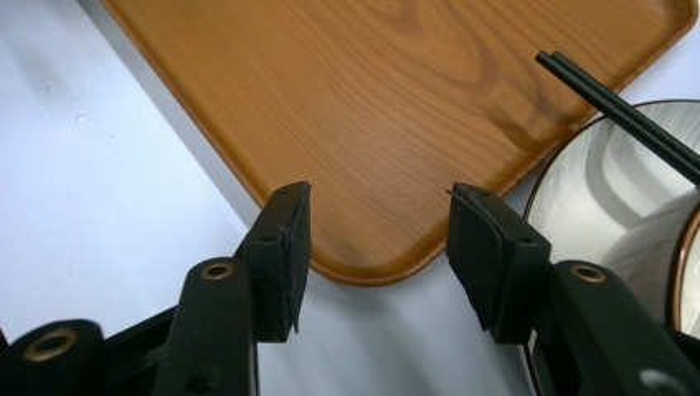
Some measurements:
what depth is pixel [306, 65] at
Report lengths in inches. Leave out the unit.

6.8

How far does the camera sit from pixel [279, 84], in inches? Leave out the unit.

6.6

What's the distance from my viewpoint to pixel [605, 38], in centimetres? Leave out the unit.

19.4

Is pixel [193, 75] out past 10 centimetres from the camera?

Yes

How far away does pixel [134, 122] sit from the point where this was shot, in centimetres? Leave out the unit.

15.7

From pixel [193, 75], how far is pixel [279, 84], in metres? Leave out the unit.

0.040

